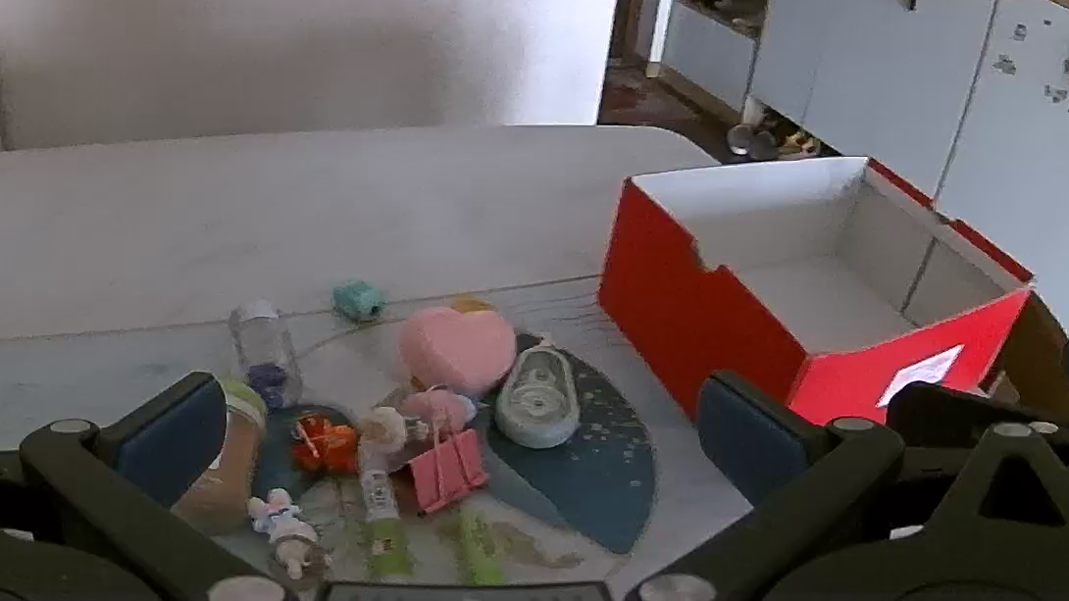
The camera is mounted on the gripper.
Query: From the camera's own point of view, is the open red box at 704,325 toward its right or left?
Result: right
Query: With the gripper at the image centre, which of its sides is more likely to bump the open red box at 704,325, right or left?
Result: right
